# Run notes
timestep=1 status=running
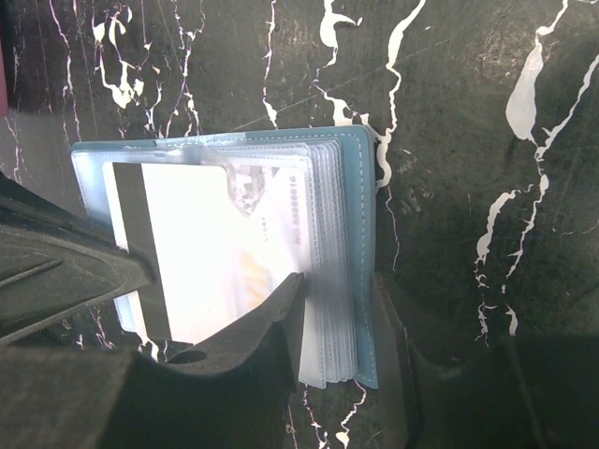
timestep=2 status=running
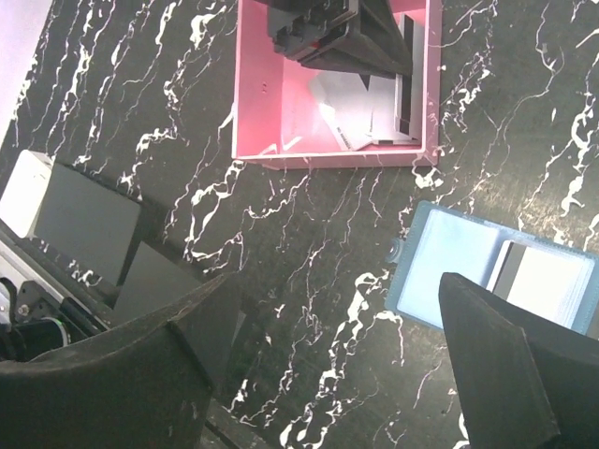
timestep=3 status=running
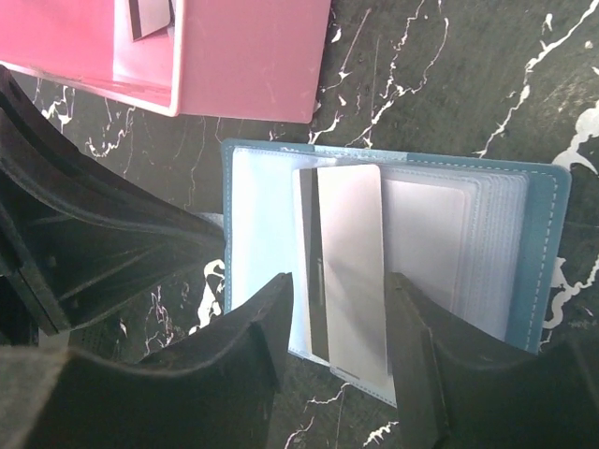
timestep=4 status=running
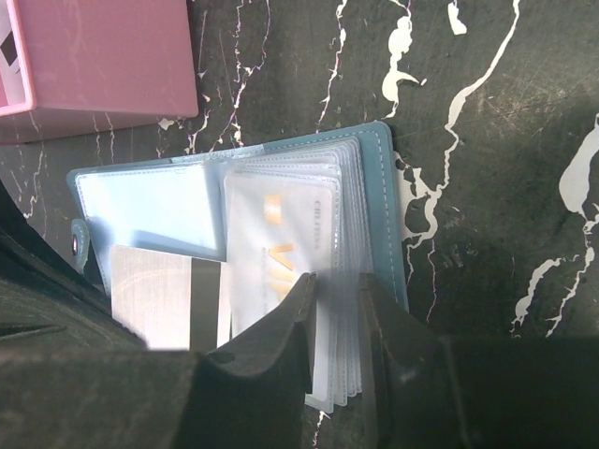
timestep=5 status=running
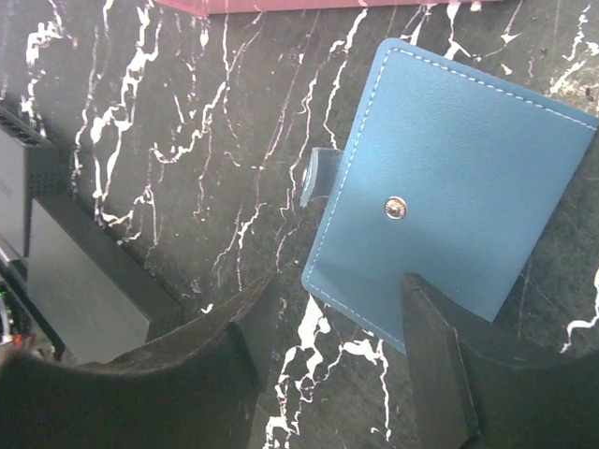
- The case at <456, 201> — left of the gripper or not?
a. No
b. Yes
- a.
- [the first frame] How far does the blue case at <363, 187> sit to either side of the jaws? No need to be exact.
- right 1 centimeter
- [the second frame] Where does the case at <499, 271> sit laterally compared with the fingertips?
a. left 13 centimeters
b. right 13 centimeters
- b.
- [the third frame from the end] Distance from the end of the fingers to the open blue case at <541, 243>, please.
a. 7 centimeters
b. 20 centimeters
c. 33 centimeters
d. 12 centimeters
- a.
